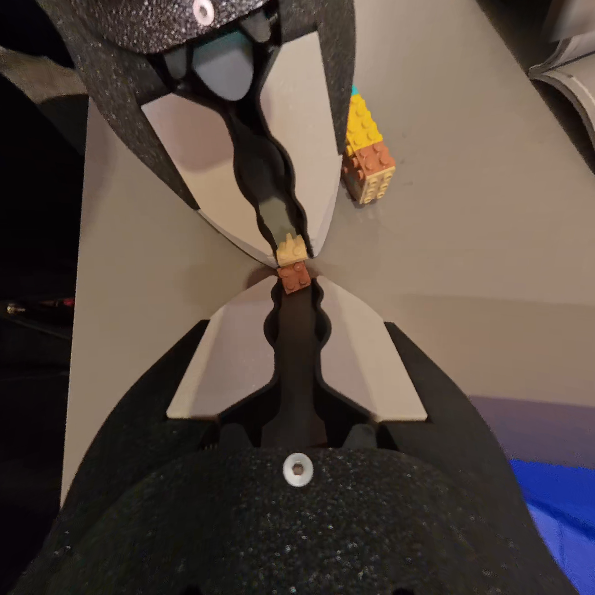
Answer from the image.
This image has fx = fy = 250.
Question: Which object lies further away from the lens, the point at 298,7 or the partly built block seen at 370,161?
1) the partly built block seen at 370,161
2) the point at 298,7
Answer: 1) the partly built block seen at 370,161

Question: Which object lies further away from the lens, the point at 563,96 or the point at 344,62?
1) the point at 563,96
2) the point at 344,62
Answer: 1) the point at 563,96

Question: Which object lies further away from the lens, the point at 270,321 or the point at 498,311?
1) the point at 270,321
2) the point at 498,311
Answer: 2) the point at 498,311

Question: Could you estimate how far the brown plate seen at 294,280 is from the camera?
1) 42.7 cm
2) 29.8 cm
3) 14.5 cm
4) 20.8 cm
Answer: 3) 14.5 cm

Question: Given 30 cm, is the point at 285,410 nearer the camera than that?
1) Yes
2) No
Answer: 1) Yes

Question: depth of the point at 459,131
1) 3.9 cm
2) 16.3 cm
3) 8.0 cm
Answer: 2) 16.3 cm

